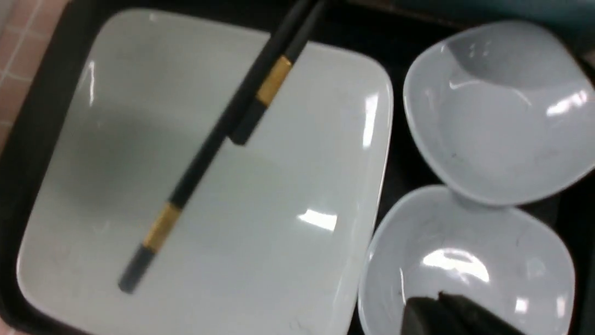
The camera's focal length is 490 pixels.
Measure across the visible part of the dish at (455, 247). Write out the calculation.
Physical span ≈ 13.6 cm
Edges: (360, 282), (571, 262)
Span in pixels = √((571 − 360)² + (282 − 262)²) = 212 px
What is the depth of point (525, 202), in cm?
32.9
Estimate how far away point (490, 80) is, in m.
0.37
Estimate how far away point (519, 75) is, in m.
0.36
